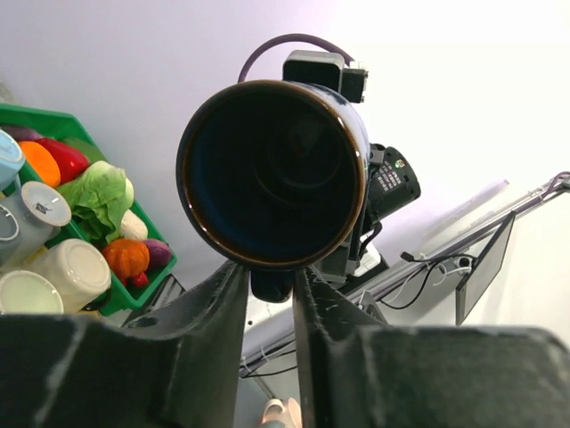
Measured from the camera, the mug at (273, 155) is 140 mm away.
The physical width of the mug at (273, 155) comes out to 57 mm.
